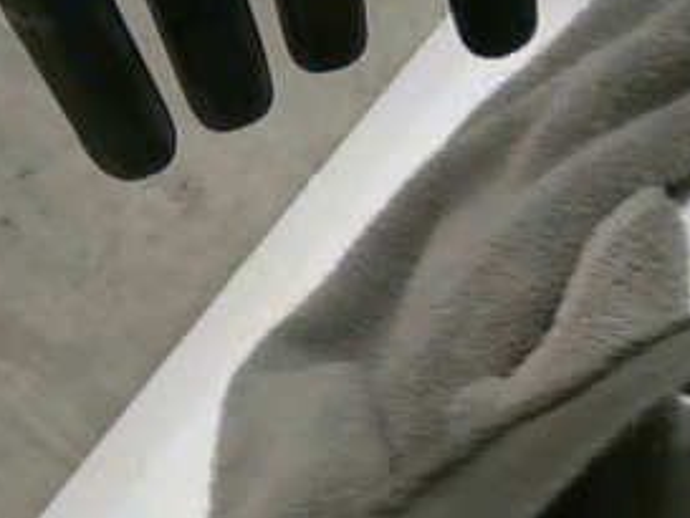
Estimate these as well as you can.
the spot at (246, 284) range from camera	759 mm
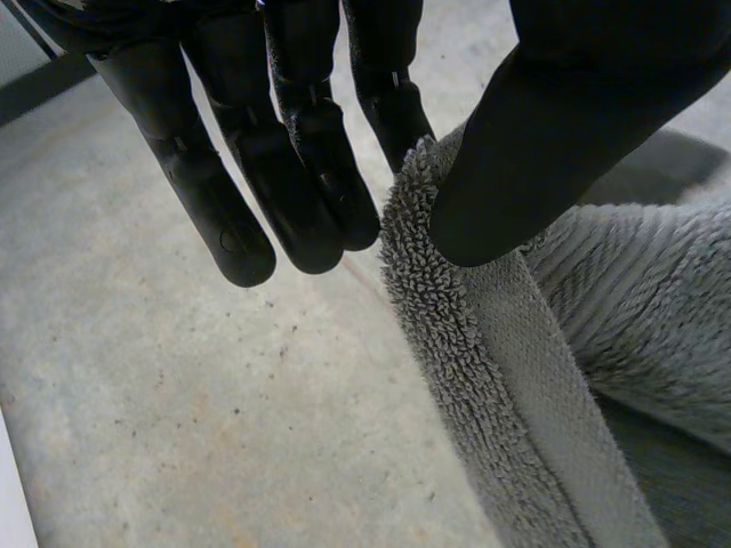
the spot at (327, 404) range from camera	616 mm
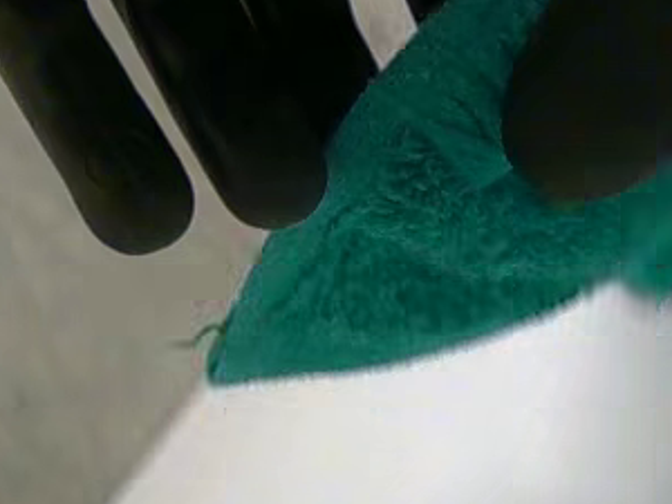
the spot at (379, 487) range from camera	394 mm
